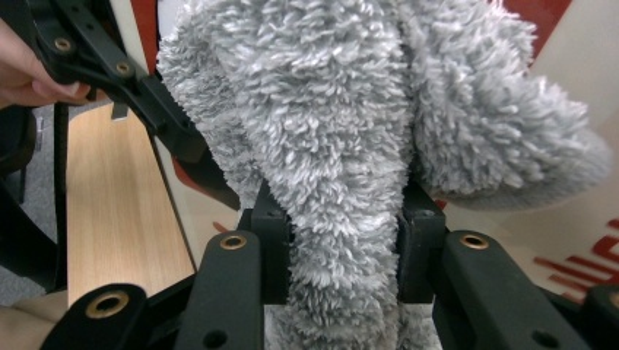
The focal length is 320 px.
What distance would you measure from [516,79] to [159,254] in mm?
343

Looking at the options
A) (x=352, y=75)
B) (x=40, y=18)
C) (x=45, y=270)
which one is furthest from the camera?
(x=45, y=270)

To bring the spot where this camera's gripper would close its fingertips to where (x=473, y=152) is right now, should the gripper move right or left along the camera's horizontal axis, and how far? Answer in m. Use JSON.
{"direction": "right", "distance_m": 0.028}

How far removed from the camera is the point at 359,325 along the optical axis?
8.0cm

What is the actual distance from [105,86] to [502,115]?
6.01 inches

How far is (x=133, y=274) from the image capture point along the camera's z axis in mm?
317

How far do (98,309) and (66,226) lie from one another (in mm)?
434

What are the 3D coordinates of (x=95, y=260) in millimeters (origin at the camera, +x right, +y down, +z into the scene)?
(-222, 89, 328)

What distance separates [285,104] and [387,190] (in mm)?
32

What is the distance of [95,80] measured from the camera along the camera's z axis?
0.449 feet

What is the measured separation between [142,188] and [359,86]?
0.365 m

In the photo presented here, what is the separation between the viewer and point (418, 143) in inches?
3.11

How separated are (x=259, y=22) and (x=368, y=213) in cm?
5.0

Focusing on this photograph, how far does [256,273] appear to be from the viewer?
0.061 m

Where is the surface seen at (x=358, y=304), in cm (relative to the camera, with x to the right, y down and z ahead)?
(1.2, 3.2, 7.8)

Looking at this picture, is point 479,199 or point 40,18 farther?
point 40,18

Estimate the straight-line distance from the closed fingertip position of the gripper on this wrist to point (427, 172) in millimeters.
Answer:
37

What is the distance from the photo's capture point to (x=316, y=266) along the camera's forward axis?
0.078m

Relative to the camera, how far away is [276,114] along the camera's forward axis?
0.238 feet

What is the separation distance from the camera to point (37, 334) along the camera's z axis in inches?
11.51

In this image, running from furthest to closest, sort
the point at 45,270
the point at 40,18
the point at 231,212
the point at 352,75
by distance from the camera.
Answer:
1. the point at 45,270
2. the point at 231,212
3. the point at 40,18
4. the point at 352,75

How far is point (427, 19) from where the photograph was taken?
0.064 metres

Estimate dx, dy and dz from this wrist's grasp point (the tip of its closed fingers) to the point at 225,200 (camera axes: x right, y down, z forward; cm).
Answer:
(-5.7, 0.8, 7.0)

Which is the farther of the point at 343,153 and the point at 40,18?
the point at 40,18

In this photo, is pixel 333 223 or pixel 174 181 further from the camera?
pixel 174 181

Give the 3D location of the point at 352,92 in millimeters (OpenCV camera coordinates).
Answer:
(10, -18, 69)

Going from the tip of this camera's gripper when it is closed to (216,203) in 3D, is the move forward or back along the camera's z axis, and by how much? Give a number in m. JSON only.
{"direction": "forward", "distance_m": 0.076}
